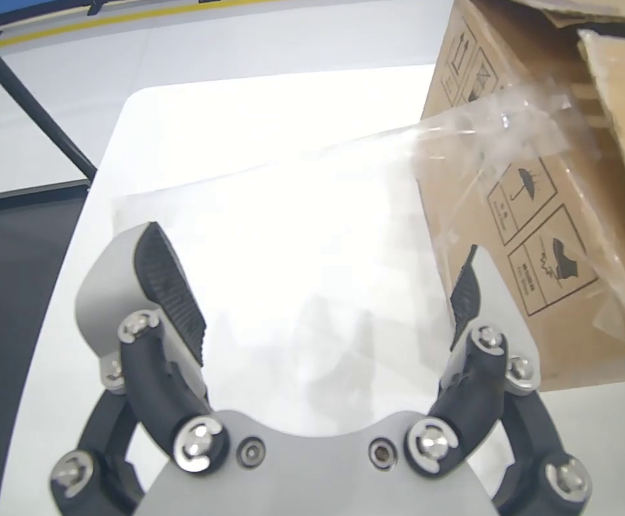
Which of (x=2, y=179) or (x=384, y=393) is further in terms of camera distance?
(x=2, y=179)

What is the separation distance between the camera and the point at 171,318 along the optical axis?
0.286 ft

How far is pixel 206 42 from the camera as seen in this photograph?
1.574 metres

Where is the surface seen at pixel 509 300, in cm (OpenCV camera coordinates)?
(6.3, 1.4, 9.9)

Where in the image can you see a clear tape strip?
(480, 132)

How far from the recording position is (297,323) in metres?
0.257

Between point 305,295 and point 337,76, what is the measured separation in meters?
0.309

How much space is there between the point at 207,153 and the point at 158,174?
59 millimetres

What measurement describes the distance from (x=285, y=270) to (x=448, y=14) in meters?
2.017

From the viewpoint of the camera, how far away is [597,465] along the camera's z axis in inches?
7.89

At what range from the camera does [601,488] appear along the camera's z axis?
0.636 feet

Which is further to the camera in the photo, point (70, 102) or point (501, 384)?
point (70, 102)

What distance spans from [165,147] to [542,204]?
14.60 inches

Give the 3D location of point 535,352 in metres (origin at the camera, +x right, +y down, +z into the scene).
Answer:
(0.062, 0.026, 0.086)

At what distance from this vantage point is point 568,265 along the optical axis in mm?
123

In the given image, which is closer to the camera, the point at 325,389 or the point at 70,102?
the point at 325,389

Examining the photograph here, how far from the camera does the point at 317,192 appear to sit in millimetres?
314

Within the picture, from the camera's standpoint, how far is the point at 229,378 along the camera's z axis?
24.2cm
